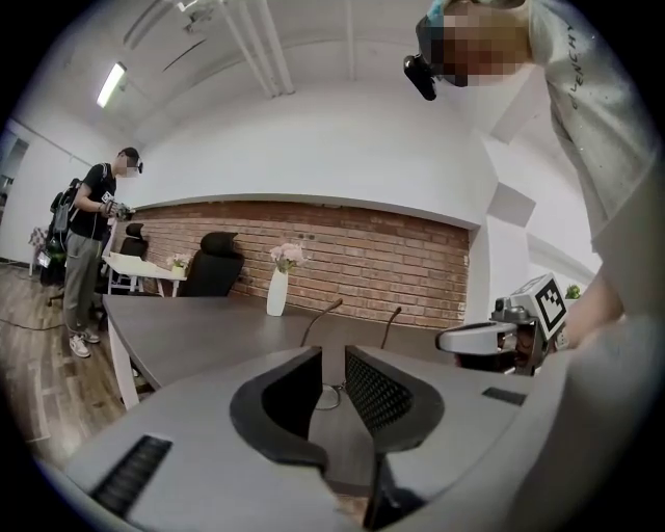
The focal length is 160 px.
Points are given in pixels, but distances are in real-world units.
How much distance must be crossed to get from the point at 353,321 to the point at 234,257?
0.85 metres

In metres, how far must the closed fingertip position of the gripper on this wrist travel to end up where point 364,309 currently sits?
0.84

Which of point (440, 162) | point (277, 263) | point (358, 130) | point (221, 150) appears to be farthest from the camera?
point (221, 150)

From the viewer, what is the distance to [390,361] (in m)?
0.08

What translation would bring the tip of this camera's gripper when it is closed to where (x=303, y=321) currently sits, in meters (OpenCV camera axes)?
(-0.134, 0.183, 0.514)

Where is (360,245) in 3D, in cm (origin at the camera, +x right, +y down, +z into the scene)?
(16.3, -12.1, 97.4)

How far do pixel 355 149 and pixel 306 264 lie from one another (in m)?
0.87

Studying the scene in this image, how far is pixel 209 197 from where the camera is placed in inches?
42.16

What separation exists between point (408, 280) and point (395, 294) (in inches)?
4.92

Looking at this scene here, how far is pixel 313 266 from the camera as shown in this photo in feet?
3.22

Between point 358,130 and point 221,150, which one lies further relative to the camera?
point 221,150

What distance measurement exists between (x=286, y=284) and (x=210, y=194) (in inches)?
43.60

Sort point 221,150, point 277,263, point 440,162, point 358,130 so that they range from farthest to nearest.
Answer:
point 221,150, point 358,130, point 440,162, point 277,263

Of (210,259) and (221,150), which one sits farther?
(221,150)

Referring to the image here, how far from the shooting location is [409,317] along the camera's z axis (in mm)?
873

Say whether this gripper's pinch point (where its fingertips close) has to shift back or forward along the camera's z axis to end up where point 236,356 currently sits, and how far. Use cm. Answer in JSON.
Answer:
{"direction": "forward", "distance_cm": 13.7}

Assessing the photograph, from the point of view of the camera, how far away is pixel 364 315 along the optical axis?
2.963 feet

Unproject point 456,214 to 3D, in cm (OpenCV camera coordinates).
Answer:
(75.8, -31.3, 80.2)

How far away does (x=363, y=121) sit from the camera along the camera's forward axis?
38.58 inches

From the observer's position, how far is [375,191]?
2.868 ft

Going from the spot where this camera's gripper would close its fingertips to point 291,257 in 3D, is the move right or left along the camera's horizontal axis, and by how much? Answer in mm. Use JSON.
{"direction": "left", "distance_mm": 170}

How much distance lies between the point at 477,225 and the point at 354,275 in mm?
875

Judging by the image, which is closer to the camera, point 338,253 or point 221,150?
point 338,253

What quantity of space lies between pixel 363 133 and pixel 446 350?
53.32 inches

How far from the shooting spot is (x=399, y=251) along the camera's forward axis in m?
0.94

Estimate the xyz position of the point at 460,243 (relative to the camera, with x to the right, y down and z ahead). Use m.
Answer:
(0.873, -0.147, 0.905)

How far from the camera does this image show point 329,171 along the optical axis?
3.039 feet
